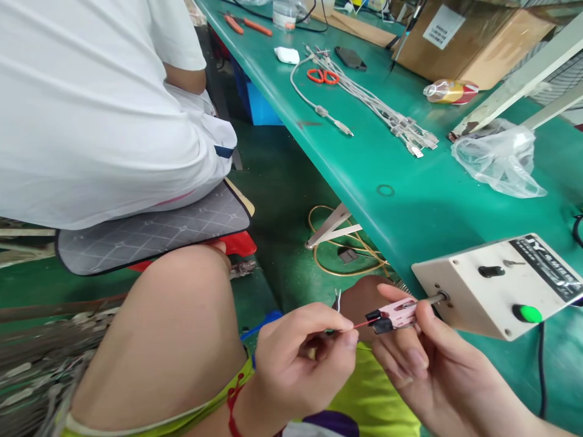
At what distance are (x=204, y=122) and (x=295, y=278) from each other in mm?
856

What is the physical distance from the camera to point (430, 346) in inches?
5.63

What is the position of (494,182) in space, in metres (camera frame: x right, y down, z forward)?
(0.407, -0.096, 0.312)

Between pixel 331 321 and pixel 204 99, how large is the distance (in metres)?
0.680

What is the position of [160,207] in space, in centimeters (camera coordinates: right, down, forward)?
(-27.7, -3.1, 47.1)

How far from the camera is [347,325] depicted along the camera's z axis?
14.4 cm

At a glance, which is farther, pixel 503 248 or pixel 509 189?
pixel 509 189

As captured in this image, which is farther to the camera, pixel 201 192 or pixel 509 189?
pixel 201 192

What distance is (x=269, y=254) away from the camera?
102.3cm

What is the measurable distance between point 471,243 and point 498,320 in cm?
15.6

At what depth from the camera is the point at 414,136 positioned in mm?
360

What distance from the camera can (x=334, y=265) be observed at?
99.0 cm

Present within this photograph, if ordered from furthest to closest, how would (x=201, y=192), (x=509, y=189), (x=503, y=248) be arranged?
1. (x=201, y=192)
2. (x=509, y=189)
3. (x=503, y=248)

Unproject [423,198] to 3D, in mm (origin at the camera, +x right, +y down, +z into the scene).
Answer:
(215, -43, 276)

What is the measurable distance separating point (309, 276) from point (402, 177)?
0.814 metres

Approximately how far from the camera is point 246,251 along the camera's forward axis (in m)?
0.959

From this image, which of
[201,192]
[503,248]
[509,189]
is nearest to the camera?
[503,248]

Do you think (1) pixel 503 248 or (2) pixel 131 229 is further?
(2) pixel 131 229

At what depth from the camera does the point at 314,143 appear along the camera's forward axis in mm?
325

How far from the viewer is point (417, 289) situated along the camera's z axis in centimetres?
20.1

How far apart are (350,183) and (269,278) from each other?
0.828m

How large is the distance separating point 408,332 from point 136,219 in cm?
58.8

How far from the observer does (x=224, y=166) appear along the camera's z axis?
513 mm
